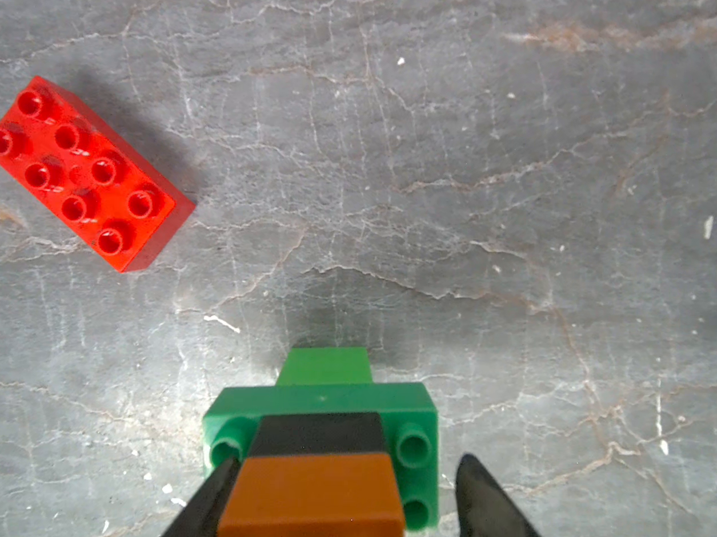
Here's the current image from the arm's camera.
1. Distance from camera to the surface at column 285, row 133 minus distance to the surface at column 291, row 388: what is it, in centimeters? Just the number.
3.5
2. Distance from camera to the surface at column 66, row 150 minus distance to the surface at column 307, row 437: what is it, in centimeters? Just the number.
3.6
3. Distance from camera to the surface at column 565, row 477 minus distance to the surface at column 307, row 472: what is it, in centimeters? Just the number.
9.0
4. How far away from the viewer does the surface at column 171, row 19 sit, in centimeters? Just the number.
14.8
